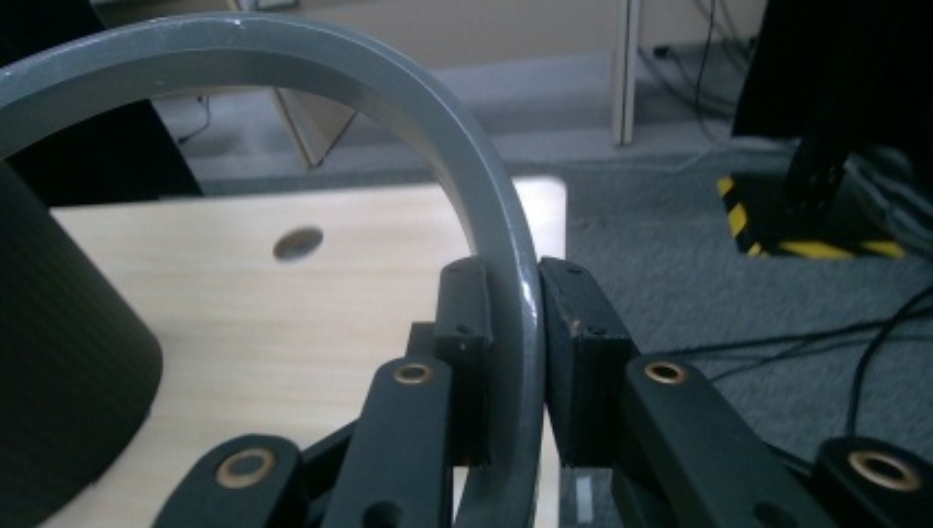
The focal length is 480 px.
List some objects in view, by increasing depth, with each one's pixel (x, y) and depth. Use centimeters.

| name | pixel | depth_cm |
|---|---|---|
| black ribbed container | [80, 372] | 29.0 |
| black cable | [863, 364] | 94.6 |
| black cable | [802, 350] | 98.8 |
| black cable | [870, 324] | 100.3 |
| black monitor | [859, 73] | 100.5 |
| black monitor | [126, 152] | 152.4 |

